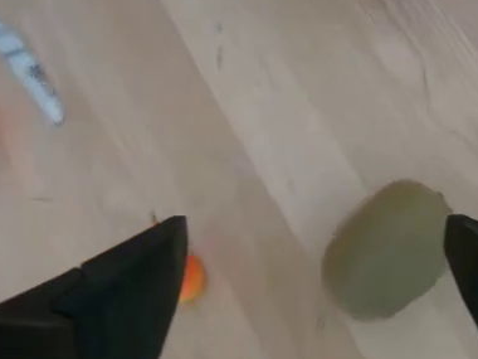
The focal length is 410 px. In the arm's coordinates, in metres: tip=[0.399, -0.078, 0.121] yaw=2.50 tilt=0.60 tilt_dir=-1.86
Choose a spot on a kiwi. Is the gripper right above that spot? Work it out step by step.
Kiwi: pixel (386, 250)
Spot straight below the gripper: (339, 236)
Error right in the image ~ 0.021 m
Error up in the image ~ -0.007 m
Image right, in the arm's axes = (cos(yaw), sin(yaw)) = (cos(2.50), sin(2.50)) = (-0.801, 0.598)
Image up, in the arm's axes = (-sin(yaw), cos(yaw)) = (-0.598, -0.801)
Move = error right * image right + error up * image up = 0.021 * (-0.801, 0.598) + (-0.007) * (-0.598, -0.801) = (-0.013, 0.018) m
New position = tip + move = (0.399, -0.078) + (-0.013, 0.018) = (0.386, -0.060) m
Length of the move = sqrt((-0.013)**2 + 0.018**2) = 0.022 m
Lined up (within 0.02 m)? 0.022 >= 0.02, so no
